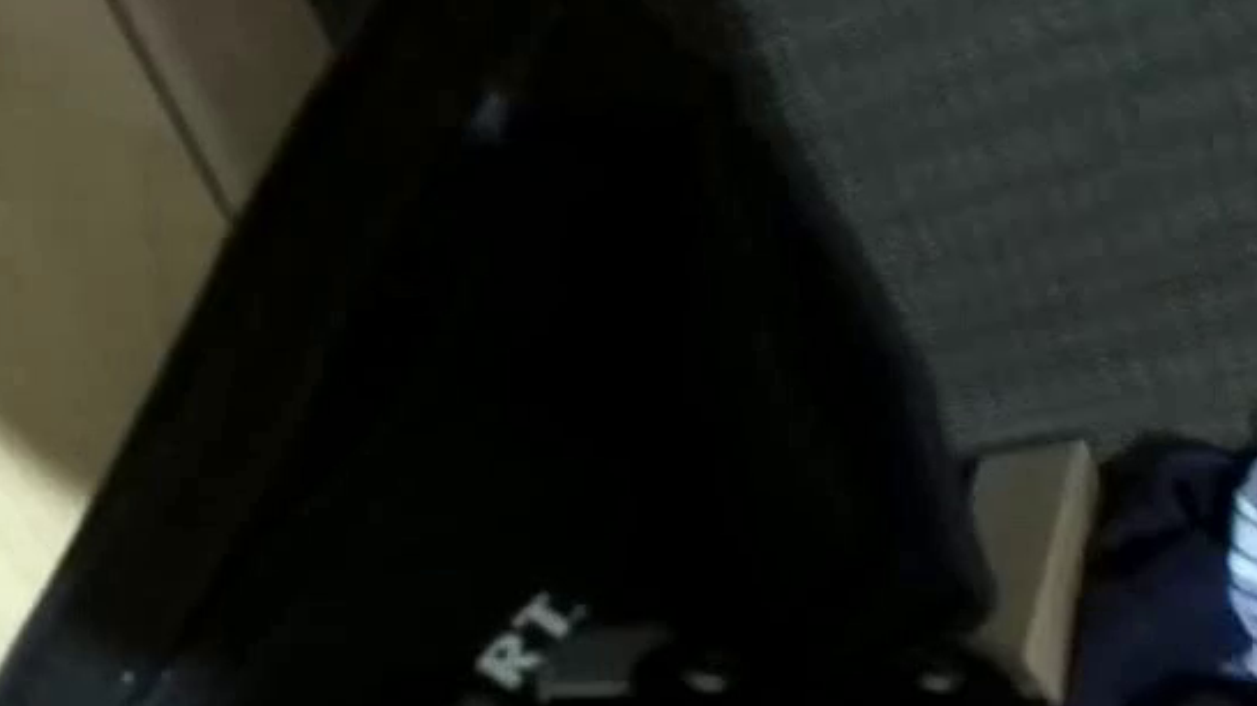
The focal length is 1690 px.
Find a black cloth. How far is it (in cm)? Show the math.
Location: (1163, 633)
Edge pixels: (1084, 575), (1228, 595)
Apparent size = sqrt((1228 - 1084)**2 + (595 - 575)**2) = 145 px
Physical size ~ 7.3 cm
Distance = focal length * physical size / apparent size = 1690 * 7.3 / 145 = 85.1 cm
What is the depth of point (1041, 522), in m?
0.924
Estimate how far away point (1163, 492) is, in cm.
92.9
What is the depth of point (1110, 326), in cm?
94.1
